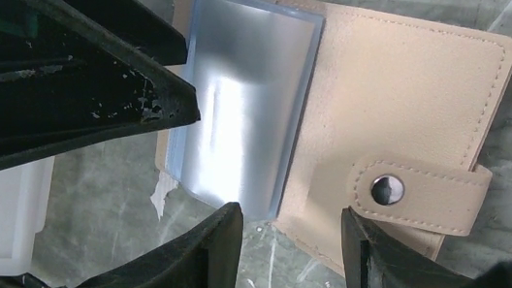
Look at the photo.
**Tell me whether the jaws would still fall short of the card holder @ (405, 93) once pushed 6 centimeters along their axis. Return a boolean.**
False

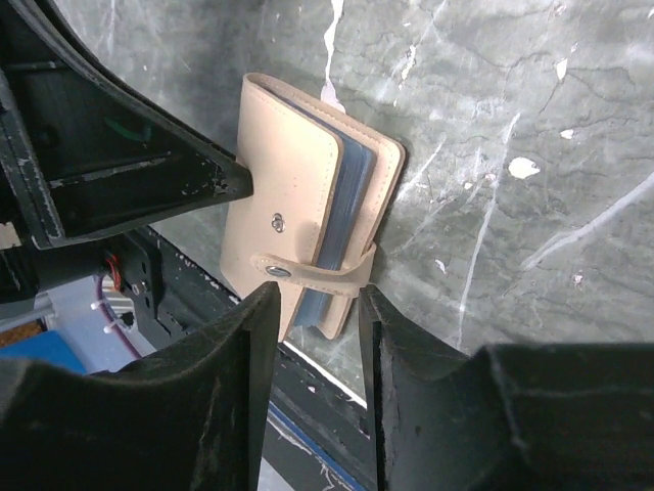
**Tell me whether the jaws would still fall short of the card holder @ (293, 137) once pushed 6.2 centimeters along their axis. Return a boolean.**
False

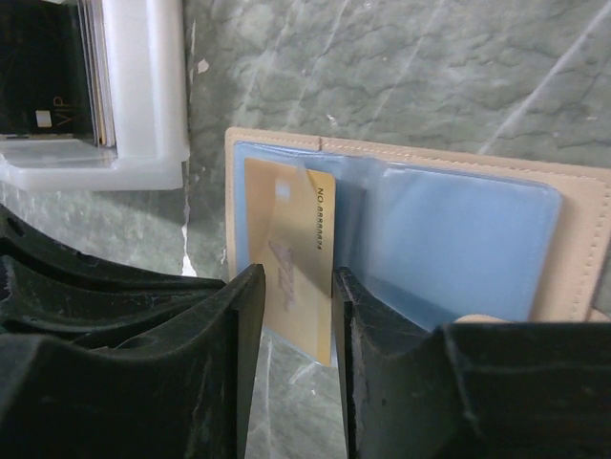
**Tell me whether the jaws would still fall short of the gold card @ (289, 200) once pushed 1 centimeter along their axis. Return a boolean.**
True

